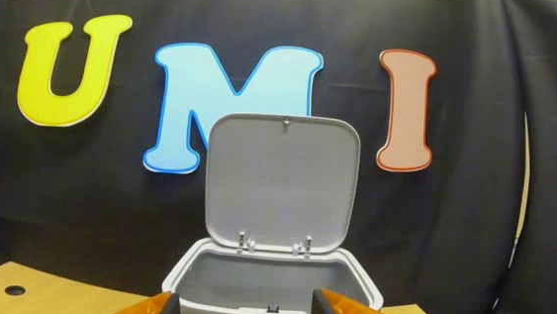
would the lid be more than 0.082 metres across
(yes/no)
Yes
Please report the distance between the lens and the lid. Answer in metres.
The depth of the lid is 0.385 metres.
